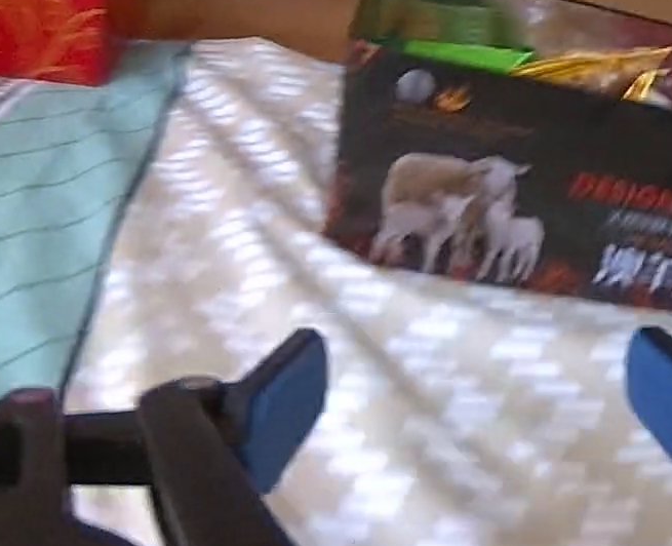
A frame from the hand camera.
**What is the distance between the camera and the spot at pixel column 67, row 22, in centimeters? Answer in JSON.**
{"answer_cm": 34.7}

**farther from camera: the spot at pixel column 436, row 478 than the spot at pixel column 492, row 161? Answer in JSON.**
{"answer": false}

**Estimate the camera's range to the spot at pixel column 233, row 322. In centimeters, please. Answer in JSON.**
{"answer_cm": 24.3}

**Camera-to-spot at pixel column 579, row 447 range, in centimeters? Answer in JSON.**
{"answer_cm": 21.7}

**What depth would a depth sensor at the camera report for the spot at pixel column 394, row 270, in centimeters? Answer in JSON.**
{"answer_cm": 27.6}

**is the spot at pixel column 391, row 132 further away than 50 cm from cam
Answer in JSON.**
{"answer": false}

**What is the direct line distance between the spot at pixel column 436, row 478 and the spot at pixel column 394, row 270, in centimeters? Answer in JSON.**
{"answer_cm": 9.5}

